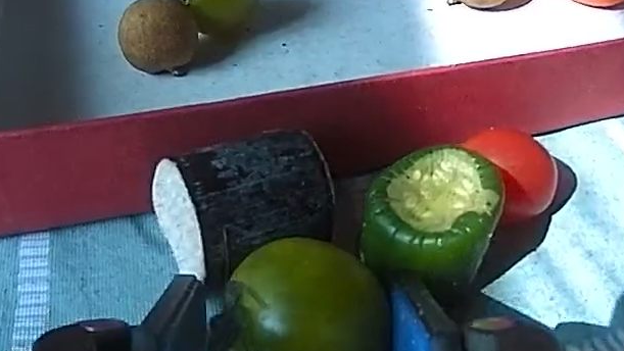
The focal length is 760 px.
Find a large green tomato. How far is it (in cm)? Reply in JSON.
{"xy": [312, 314], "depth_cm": 13.5}
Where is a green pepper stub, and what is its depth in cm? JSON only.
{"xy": [436, 203], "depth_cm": 16.8}
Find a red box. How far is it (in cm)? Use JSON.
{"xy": [357, 52], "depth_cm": 27.0}
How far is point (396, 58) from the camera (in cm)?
26.6
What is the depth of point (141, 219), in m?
0.201
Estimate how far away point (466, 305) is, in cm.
17.6
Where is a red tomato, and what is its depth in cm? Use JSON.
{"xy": [516, 153], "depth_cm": 19.1}
